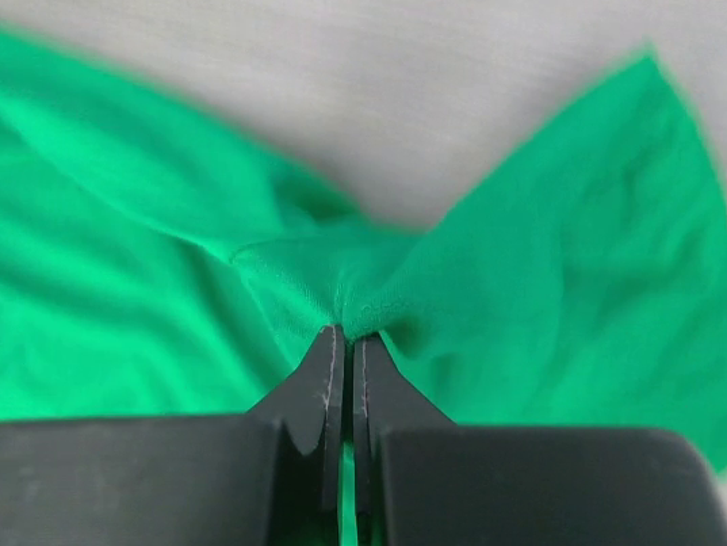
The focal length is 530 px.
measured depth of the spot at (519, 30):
10 inches
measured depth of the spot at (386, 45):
11 inches
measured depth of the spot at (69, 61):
12 inches
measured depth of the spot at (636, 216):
10 inches
